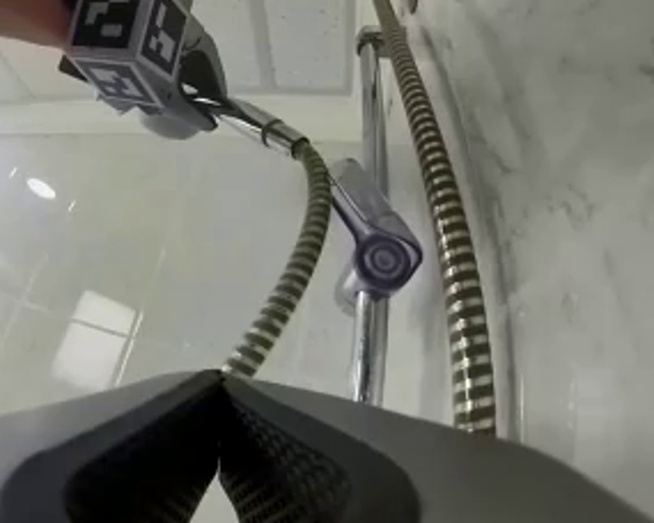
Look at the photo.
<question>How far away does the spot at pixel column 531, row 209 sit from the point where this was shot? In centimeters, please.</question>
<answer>14.2 centimeters or so.</answer>
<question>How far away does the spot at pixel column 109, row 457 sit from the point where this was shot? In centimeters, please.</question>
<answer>5.9 centimeters or so.</answer>
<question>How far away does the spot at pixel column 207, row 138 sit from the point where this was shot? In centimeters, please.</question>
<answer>60.6 centimeters or so.</answer>
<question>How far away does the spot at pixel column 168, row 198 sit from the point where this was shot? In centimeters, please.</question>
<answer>54.3 centimeters or so.</answer>
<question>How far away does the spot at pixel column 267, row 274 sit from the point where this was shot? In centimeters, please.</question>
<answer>49.6 centimeters or so.</answer>
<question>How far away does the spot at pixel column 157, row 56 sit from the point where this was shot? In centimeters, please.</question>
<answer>20.9 centimeters or so.</answer>
